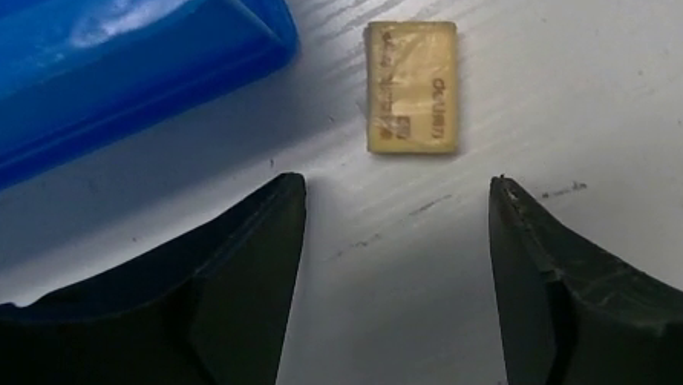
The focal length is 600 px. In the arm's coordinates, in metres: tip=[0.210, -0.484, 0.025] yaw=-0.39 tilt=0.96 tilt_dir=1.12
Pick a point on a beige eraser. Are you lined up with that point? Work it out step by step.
Beige eraser: at (412, 57)
Going straight down, the gripper lands at: (392, 187)
Gap right in the picture ≈ 0.004 m
Gap up in the picture ≈ 0.032 m
Picture right, in the arm's axes = (cos(yaw), sin(yaw)) = (cos(-0.39), sin(-0.39)) = (0.925, -0.380)
Picture up, in the arm's axes = (-sin(yaw), cos(yaw)) = (0.380, 0.925)
Move = gap right * picture right + gap up * picture up = 0.004 * (0.925, -0.380) + 0.032 * (0.380, 0.925) = (0.016, 0.028) m
New position = tip + move = (0.210, -0.484) + (0.016, 0.028) = (0.226, -0.456) m
Length of the move = sqrt(0.016^2 + 0.028^2) = 0.032 m
Lined up (within 0.02 m)? 0.032 >= 0.02, so no
